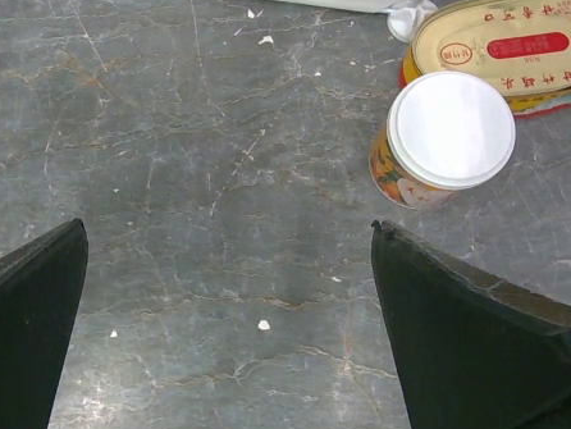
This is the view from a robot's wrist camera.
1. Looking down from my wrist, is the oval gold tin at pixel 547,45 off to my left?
No
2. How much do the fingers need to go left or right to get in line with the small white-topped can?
It comes to 11.5 cm right.
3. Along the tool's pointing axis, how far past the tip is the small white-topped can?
Around 10.2 cm forward.
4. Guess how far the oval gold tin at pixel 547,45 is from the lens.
Depth: 31.0 cm.
